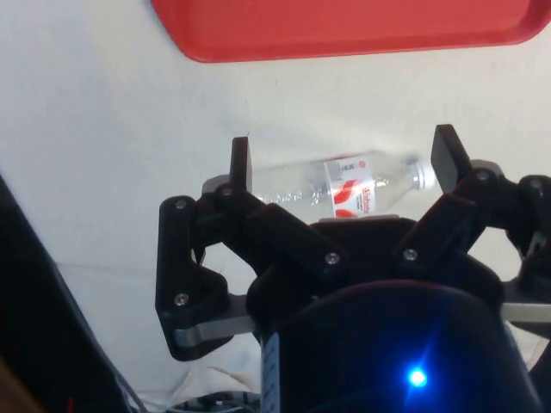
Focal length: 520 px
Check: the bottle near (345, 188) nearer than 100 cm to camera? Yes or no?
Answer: Yes.
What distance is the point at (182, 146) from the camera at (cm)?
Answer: Approx. 59.0 cm.
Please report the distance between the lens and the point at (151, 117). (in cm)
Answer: Approx. 55.8 cm.
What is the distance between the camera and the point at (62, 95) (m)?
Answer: Approx. 0.532 m.
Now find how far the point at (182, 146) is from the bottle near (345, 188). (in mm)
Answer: Approx. 189 mm.
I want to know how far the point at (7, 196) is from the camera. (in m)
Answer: Approx. 0.632 m.
